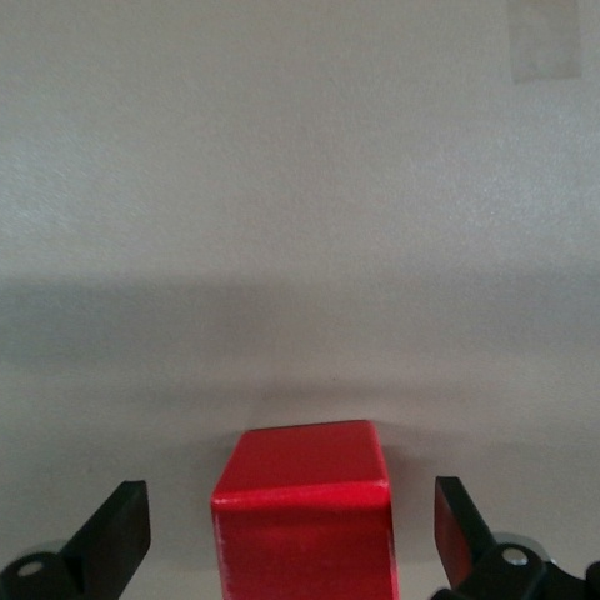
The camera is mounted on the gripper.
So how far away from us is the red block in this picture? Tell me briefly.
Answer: 13.0 cm.
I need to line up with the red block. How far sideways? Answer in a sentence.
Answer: My estimate is 0.4 cm right.
